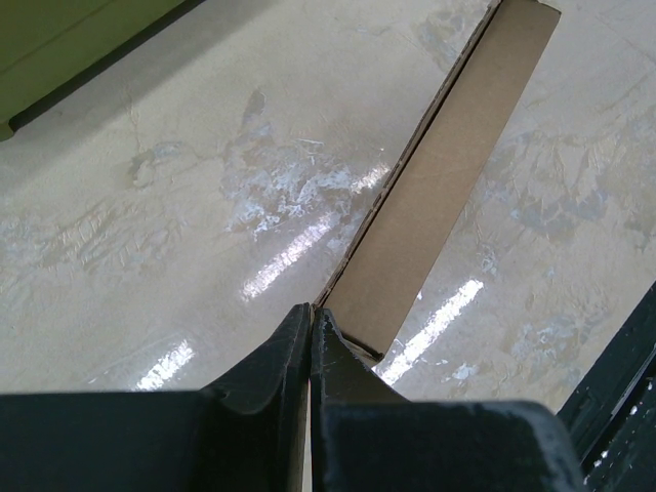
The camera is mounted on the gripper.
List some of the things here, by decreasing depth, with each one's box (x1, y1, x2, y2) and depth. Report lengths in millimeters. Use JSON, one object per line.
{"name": "black metal object", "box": [559, 284, 656, 492], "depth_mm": 298}
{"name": "green cabinet", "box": [0, 0, 183, 140], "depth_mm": 240}
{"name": "long brown cardboard box", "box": [317, 0, 560, 360], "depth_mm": 159}

